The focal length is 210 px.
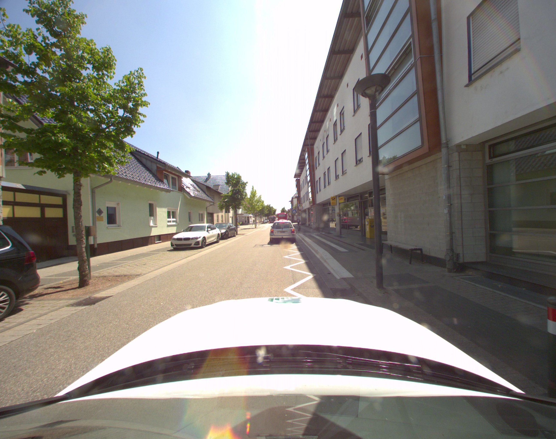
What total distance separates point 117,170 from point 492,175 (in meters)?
9.96

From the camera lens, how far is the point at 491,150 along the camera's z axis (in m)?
4.98

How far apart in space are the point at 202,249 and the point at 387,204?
9.60 m

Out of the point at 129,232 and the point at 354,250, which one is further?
the point at 129,232

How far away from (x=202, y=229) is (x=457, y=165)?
12.9m

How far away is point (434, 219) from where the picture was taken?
5.73 m

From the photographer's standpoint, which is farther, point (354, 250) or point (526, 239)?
point (354, 250)

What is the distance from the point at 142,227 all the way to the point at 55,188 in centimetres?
473

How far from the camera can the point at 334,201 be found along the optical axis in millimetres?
16409

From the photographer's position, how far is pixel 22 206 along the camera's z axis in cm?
829

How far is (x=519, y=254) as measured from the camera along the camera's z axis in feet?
15.2

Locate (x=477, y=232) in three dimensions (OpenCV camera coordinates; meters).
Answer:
(4.72, 0.35, 5.03)

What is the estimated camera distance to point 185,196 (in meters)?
20.8

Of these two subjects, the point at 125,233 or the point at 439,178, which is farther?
the point at 125,233

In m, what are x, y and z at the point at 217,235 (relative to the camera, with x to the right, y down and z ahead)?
(-4.69, 1.21, 15.17)

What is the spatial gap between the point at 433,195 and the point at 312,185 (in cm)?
1977

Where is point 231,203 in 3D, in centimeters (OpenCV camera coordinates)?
(-549, -158, 2278)

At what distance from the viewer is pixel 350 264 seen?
6413 mm

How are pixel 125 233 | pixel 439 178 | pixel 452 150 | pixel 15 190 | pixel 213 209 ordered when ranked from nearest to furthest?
1. pixel 452 150
2. pixel 439 178
3. pixel 15 190
4. pixel 125 233
5. pixel 213 209

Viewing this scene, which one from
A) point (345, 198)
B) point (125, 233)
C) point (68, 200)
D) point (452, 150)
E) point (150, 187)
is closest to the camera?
point (452, 150)

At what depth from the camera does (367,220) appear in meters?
13.0

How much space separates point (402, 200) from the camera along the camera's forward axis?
7209 mm

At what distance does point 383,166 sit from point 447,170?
250cm
